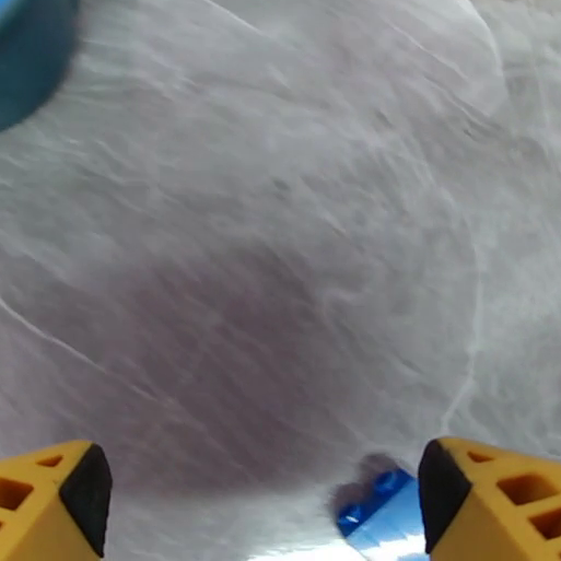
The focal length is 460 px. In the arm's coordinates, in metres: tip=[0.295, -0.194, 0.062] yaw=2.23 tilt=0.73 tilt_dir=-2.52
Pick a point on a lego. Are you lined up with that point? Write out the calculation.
Lego: at (376, 506)
Where the gripper would land, going straight down: (266, 425)
Offset right in the image: about 0.036 m
Offset up in the image: about -0.029 m
Image right, in the arm's axes = (cos(yaw), sin(yaw)) = (cos(2.23), sin(2.23)) = (-0.612, 0.790)
Image up, in the arm's axes = (-sin(yaw), cos(yaw)) = (-0.790, -0.612)
Move = offset right * image right + offset up * image up = 0.036 * (-0.612, 0.790) + (-0.029) * (-0.790, -0.612) = (0.001, 0.046) m
Target = tip + move = (0.295, -0.194) + (0.001, 0.046) = (0.296, -0.148) m
Distance to move = sqrt(0.001^2 + 0.046^2) = 0.046 m
Lined up (within 0.02 m)? 0.046 >= 0.02, so no
